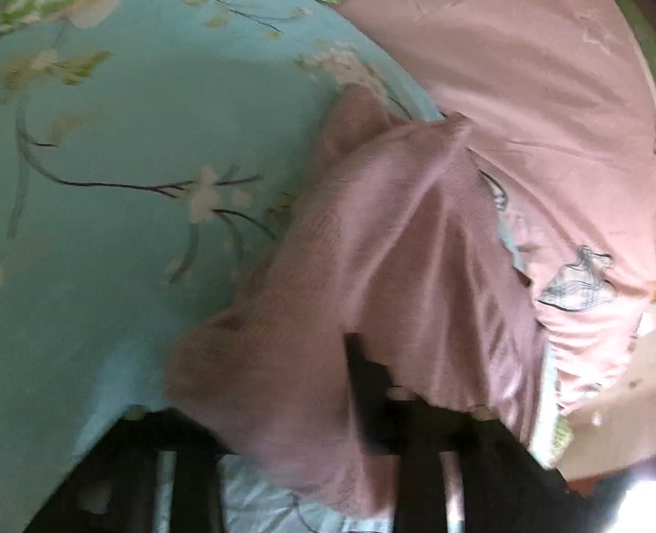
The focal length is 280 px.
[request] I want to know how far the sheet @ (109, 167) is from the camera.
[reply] ~8.5 centimetres
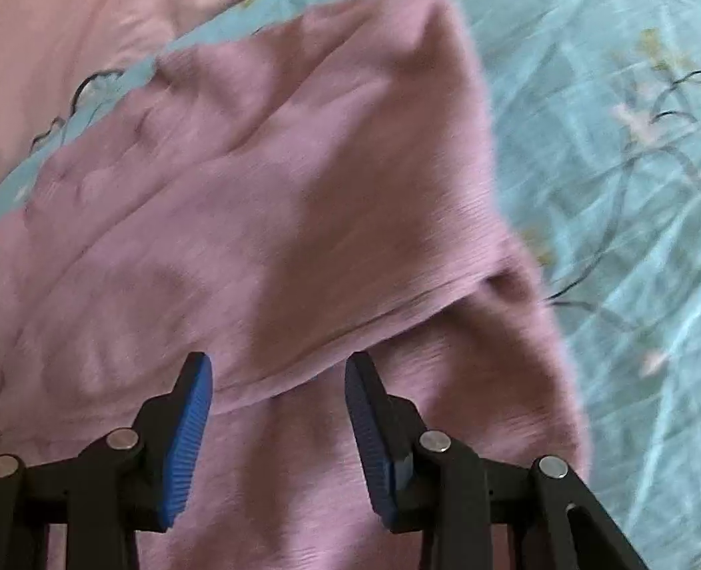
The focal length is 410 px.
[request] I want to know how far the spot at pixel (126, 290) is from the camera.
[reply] ~22.0 centimetres
